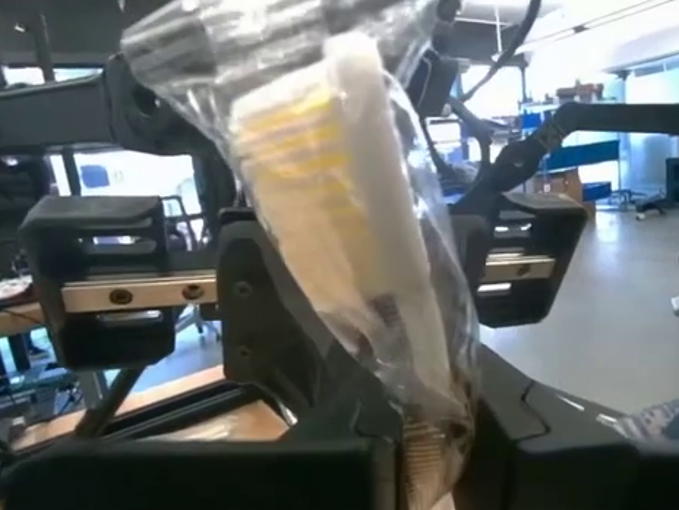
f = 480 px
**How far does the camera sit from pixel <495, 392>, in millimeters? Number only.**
70

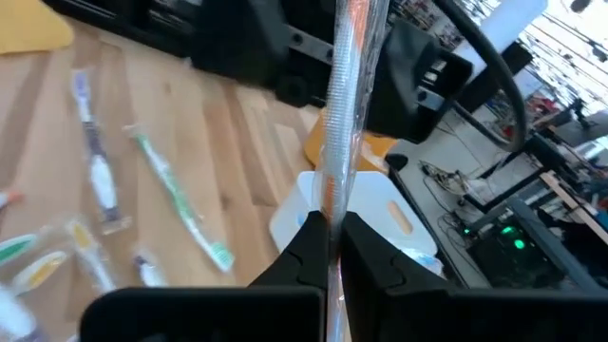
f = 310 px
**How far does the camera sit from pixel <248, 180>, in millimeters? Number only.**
411

